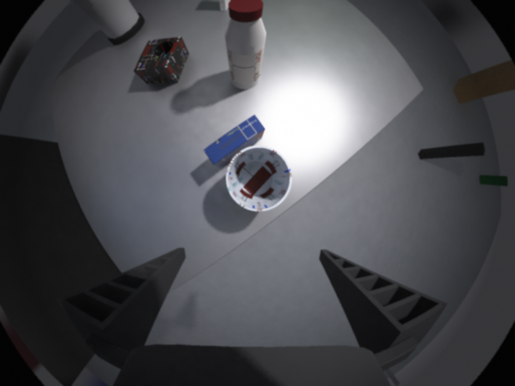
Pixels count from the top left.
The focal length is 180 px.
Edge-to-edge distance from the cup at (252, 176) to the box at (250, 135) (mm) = 8 mm
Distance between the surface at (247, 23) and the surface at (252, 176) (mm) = 184 mm
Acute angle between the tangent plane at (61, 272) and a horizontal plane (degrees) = 90°
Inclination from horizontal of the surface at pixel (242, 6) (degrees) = 0°
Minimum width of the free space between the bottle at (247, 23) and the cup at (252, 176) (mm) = 100 mm
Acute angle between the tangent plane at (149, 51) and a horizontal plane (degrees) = 0°
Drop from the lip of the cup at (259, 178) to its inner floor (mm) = 68 mm
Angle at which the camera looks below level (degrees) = 84°
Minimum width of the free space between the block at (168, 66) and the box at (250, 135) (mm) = 134 mm
